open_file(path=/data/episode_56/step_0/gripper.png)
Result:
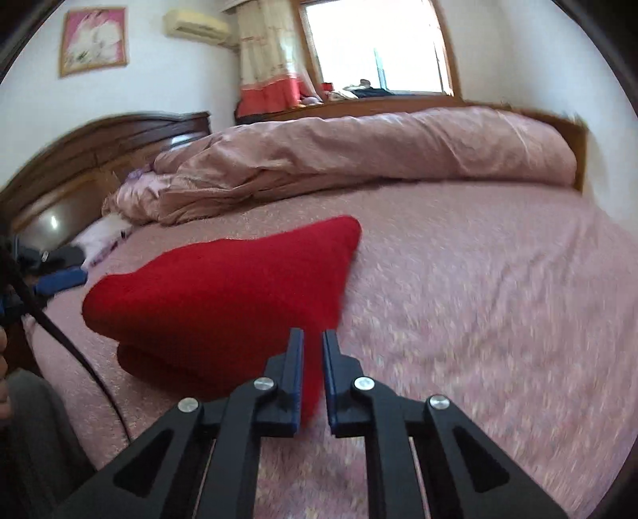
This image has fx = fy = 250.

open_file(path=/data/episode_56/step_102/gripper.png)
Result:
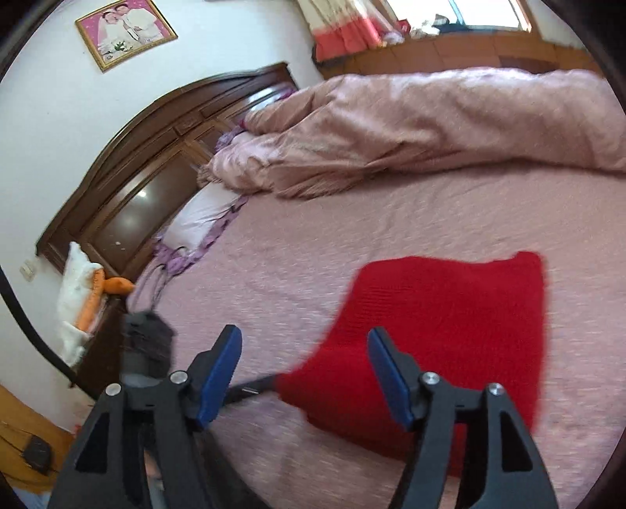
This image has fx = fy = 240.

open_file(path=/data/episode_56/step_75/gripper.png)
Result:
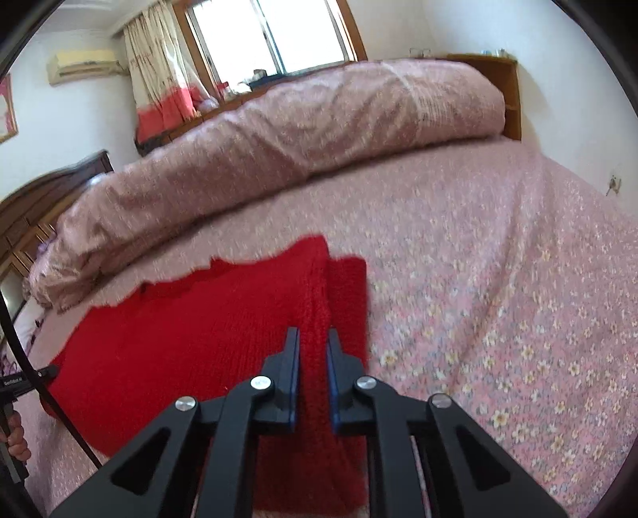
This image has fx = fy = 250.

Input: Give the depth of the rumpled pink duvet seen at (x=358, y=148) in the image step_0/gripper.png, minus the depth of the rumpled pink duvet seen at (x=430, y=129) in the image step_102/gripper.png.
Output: 12.5 cm
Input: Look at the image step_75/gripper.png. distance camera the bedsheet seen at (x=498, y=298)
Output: 13.7 cm
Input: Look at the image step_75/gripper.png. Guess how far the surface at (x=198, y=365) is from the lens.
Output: 14.8 cm
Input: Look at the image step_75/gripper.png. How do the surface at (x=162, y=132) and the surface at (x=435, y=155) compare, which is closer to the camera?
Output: The surface at (x=435, y=155)
